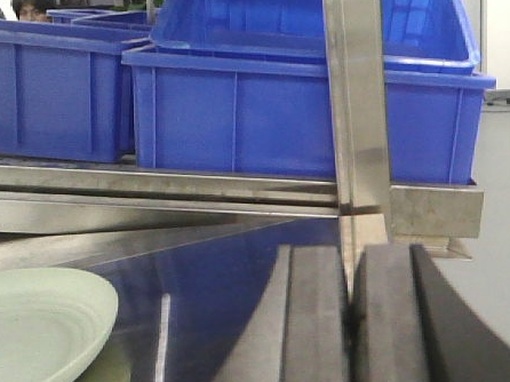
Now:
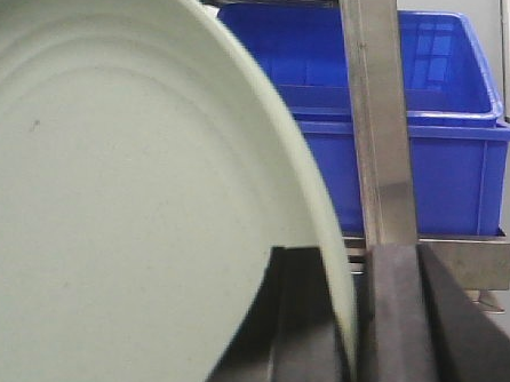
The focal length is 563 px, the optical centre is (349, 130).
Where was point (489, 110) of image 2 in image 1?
[467, 58]
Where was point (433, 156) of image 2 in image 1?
[408, 102]
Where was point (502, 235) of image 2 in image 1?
[473, 184]
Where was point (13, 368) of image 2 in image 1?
out of view
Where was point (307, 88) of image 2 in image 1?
[281, 36]
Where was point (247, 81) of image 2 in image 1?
moved
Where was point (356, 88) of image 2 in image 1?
[331, 26]
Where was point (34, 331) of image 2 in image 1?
out of view
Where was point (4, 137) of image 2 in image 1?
out of view
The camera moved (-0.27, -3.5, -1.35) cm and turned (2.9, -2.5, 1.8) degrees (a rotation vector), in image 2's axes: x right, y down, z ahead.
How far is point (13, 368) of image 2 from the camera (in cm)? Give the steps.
Same point in image 1: out of view, so can't triangulate
Estimated depth ≈ 16.7 cm
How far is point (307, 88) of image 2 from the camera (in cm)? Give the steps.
Same point in image 1: (281, 36)
Lens distortion: small
With the camera's turn undone = (281, 36) rotated by (-2.9, 2.5, -1.8) degrees = (304, 67)
Disparity in y = 67 - 88 = -21 px
Pixels from centre = 67 - 130 = -63 px
Depth = (focal length · move down - pixels from centre · move ahead) / disparity = (563 · (-3.5) - (-63) · (-1.35)) / (-21) = (-1970.5 - 85.05) / (-21) = -2055.55 / (-21) = 97.9 cm
